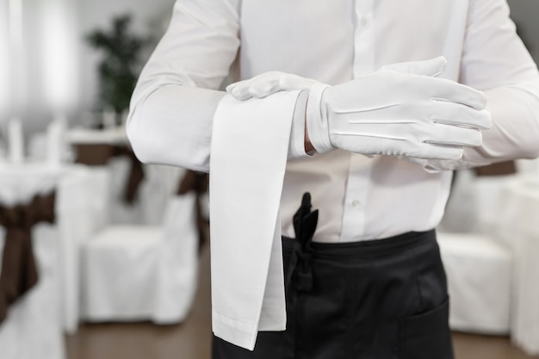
By my estimate, the folded white napkin is 4.3 ft from the camera.
